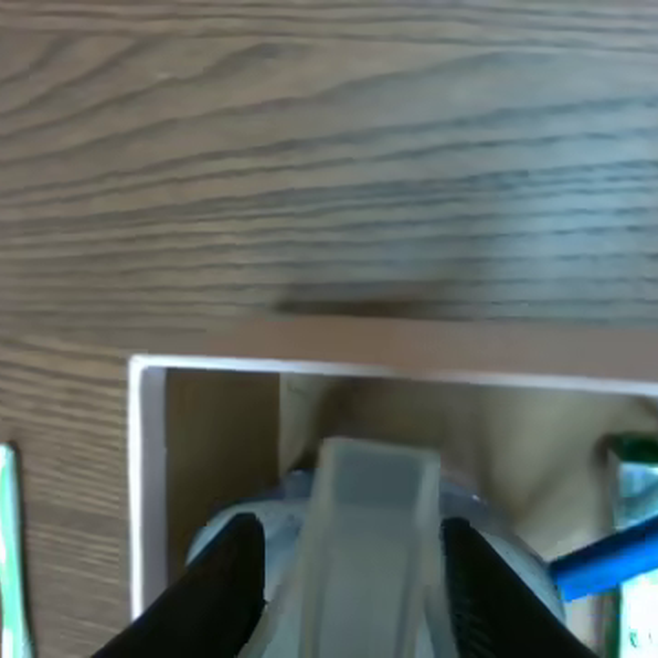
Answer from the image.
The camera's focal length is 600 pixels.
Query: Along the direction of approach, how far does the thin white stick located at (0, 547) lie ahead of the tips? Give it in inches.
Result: Approx. 4.6 inches.
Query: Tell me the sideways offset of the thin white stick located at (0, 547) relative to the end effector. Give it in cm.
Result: 15.4 centimetres left or so.
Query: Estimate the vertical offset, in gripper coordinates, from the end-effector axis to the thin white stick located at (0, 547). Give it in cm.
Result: It's 12.5 centimetres down.
